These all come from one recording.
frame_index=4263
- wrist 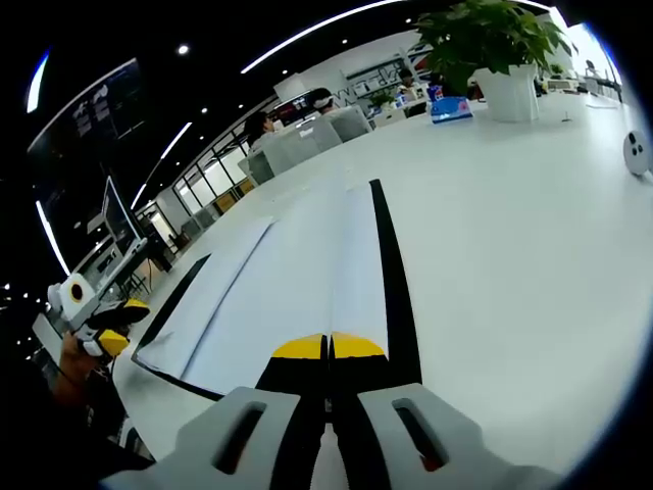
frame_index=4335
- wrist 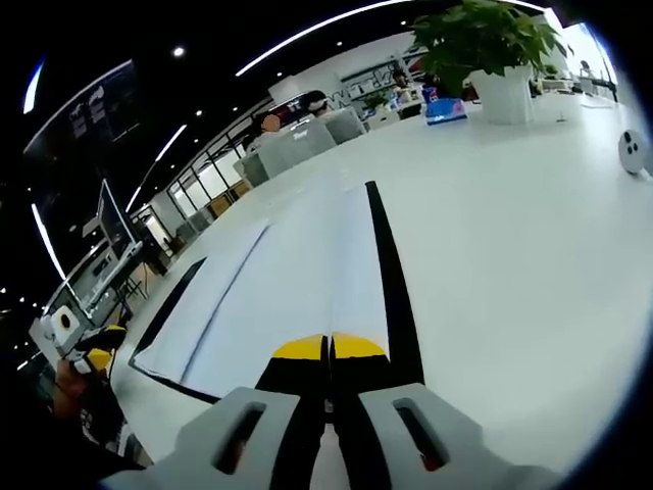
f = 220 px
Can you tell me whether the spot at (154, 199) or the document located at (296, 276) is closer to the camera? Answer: document located at (296, 276)
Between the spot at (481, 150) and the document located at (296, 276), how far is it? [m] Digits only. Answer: 0.316
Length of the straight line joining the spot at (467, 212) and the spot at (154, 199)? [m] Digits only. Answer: 6.623
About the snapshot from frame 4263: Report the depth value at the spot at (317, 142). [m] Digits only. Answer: 1.194
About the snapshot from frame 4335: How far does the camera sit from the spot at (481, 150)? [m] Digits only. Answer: 0.243
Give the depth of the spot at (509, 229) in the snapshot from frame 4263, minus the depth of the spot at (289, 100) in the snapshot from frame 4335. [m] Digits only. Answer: -2.501
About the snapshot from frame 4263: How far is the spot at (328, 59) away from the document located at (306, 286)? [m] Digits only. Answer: 5.344
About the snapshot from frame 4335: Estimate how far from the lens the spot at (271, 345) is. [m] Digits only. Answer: 0.142
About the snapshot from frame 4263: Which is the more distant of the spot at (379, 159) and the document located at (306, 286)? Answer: spot at (379, 159)
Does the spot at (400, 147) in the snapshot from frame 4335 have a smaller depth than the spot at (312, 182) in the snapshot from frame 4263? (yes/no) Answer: Yes
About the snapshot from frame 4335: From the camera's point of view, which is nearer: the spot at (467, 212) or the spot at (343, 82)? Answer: spot at (467, 212)
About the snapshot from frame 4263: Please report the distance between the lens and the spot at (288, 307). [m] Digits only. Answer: 0.171
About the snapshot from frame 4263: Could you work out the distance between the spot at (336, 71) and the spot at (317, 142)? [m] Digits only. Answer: 4.054
